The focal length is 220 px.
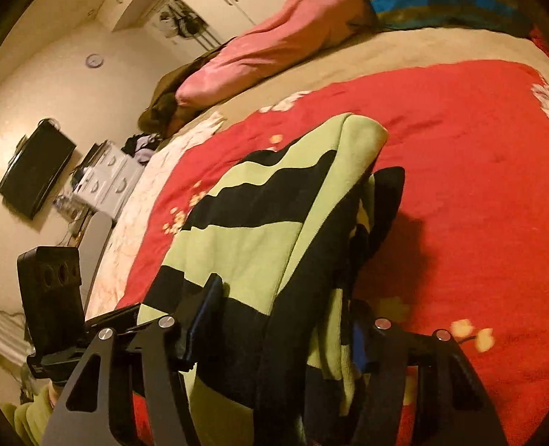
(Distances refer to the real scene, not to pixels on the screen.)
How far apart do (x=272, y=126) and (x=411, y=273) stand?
0.321 m

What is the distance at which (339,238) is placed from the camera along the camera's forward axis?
85 millimetres

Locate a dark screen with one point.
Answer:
[33, 168]

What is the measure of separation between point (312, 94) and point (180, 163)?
39.7cm

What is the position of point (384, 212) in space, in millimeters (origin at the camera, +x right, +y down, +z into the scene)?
(71, -7, 129)

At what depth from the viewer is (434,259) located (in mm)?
133

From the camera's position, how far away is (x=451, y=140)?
0.157m

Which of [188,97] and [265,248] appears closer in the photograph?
[265,248]

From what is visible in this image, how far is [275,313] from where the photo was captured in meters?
0.081

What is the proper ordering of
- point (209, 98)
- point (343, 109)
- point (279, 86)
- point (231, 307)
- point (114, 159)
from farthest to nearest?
point (114, 159) → point (209, 98) → point (279, 86) → point (343, 109) → point (231, 307)

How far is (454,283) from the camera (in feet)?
0.375

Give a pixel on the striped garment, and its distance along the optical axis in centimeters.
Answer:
(248, 240), 11.4 centimeters

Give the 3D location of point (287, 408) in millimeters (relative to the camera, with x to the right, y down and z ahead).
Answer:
(5, 73, 64)

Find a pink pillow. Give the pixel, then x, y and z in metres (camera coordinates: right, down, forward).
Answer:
[270, 50], at (-0.013, -0.519, 0.511)

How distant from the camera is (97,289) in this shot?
0.607m

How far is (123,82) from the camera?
5.607 ft

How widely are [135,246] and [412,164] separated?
2.080ft

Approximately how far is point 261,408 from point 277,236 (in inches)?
3.05

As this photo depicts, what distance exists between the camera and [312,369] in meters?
0.070

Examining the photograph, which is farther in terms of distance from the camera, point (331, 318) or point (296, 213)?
point (296, 213)
